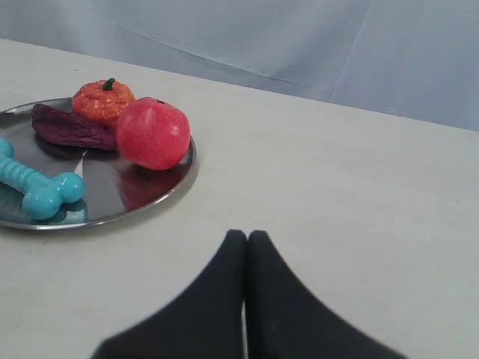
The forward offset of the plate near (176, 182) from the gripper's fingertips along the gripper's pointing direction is 0.277 m.
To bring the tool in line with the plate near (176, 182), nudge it left.
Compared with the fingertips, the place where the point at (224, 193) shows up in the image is higher.
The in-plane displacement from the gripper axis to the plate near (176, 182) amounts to 0.068 m to the left and 0.090 m down.
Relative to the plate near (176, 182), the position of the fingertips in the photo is lower.
